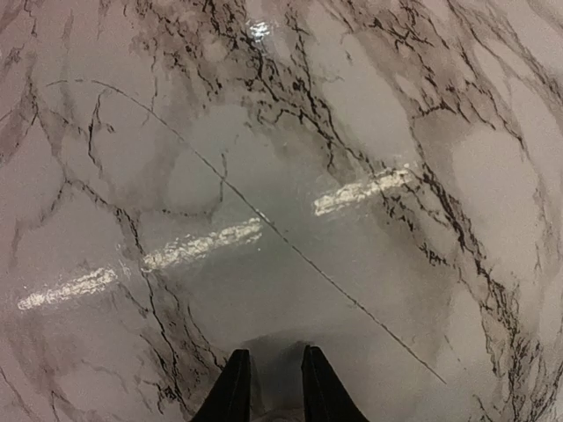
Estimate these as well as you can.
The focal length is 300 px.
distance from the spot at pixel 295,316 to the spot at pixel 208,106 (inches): 3.1
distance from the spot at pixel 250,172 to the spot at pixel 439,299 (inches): 3.1
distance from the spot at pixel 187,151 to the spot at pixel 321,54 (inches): 2.3
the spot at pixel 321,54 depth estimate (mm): 100
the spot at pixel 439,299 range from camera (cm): 9.4
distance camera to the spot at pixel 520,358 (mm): 90
